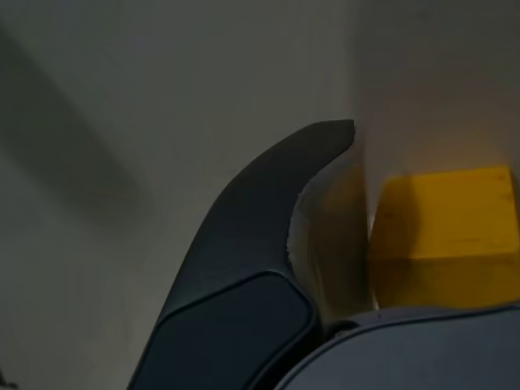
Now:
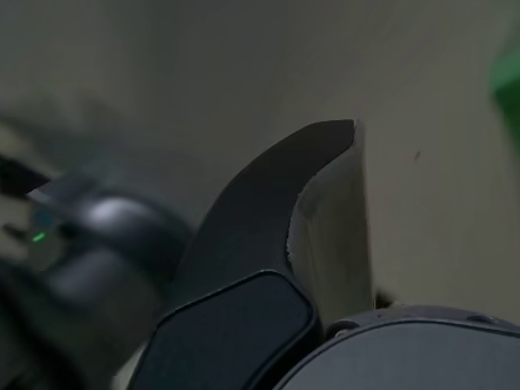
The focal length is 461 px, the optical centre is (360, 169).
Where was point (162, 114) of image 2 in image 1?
out of view
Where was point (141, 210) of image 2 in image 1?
out of view
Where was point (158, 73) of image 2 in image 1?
out of view
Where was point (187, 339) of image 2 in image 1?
on the gripper
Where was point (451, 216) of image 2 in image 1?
out of view
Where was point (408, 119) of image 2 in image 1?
out of view
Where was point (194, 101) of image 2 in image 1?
out of view
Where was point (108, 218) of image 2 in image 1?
out of view
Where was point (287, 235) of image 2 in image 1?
on the gripper
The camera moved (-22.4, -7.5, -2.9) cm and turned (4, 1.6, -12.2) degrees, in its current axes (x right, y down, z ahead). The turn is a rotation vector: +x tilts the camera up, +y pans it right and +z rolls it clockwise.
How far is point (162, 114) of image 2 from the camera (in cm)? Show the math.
In image 1: out of view, so can't triangulate
Estimated depth ≈ 22.8 cm
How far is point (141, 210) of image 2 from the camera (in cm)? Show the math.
In image 1: out of view, so can't triangulate
Estimated depth ≈ 25.0 cm
